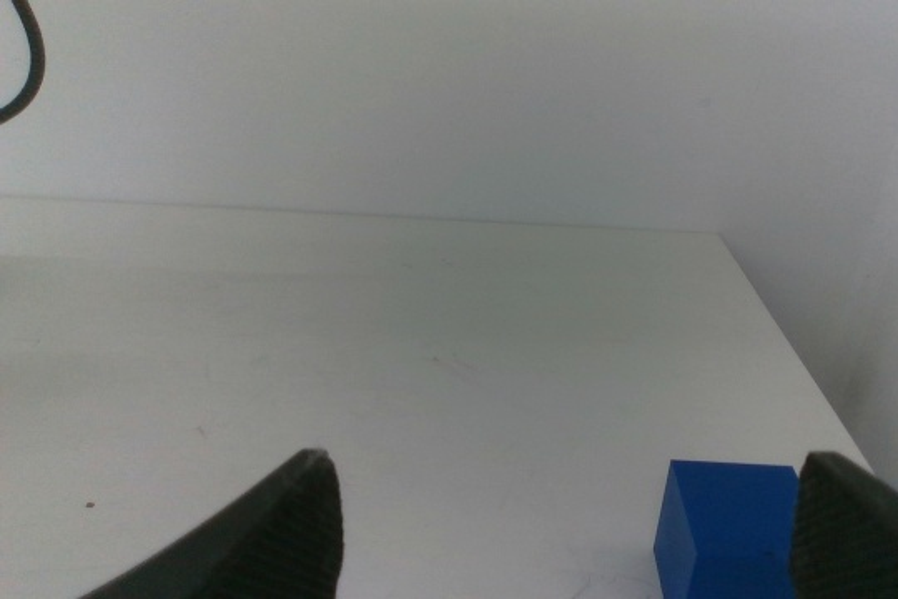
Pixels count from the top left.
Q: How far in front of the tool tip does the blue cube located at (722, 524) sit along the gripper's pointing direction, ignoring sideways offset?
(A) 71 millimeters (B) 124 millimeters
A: B
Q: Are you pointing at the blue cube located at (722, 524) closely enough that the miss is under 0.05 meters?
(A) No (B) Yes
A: A
